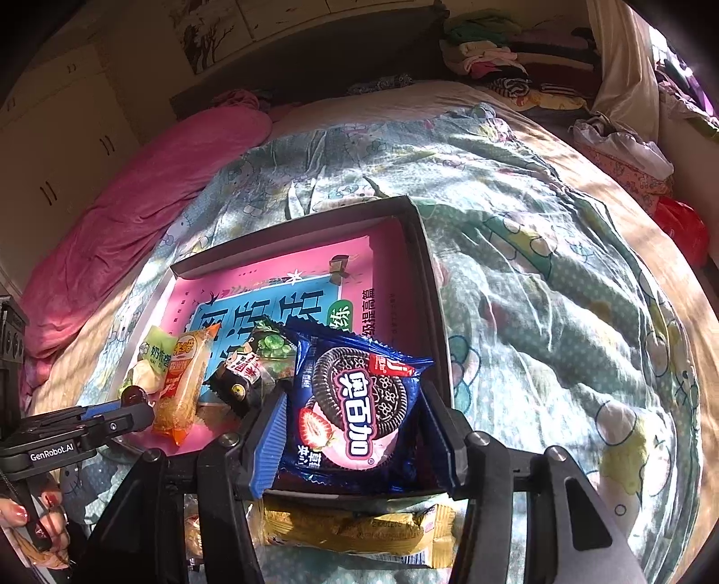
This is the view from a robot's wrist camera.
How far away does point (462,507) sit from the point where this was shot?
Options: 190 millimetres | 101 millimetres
101 millimetres
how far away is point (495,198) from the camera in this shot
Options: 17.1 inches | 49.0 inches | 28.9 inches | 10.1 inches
10.1 inches
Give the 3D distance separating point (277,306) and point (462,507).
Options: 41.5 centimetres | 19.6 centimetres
19.6 centimetres
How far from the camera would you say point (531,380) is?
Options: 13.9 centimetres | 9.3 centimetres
13.9 centimetres
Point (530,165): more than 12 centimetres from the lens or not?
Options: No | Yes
Yes
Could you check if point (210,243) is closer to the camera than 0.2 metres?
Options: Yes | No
No
